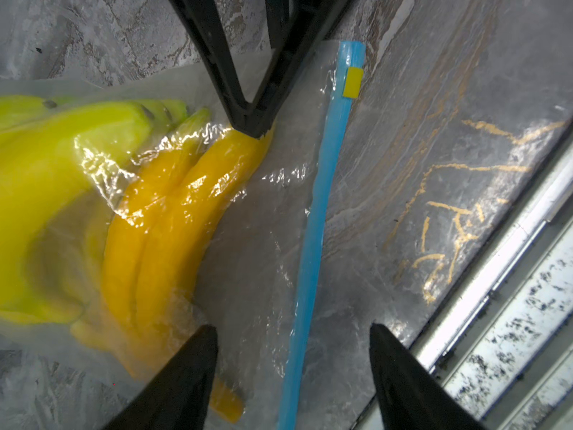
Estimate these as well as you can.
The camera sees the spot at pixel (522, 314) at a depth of 11.9 cm.
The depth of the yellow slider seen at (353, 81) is 13.6 cm.
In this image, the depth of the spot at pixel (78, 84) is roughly 22.0 cm.
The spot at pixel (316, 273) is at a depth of 15.3 cm.
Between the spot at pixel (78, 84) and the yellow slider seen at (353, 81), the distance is 24.7 cm.
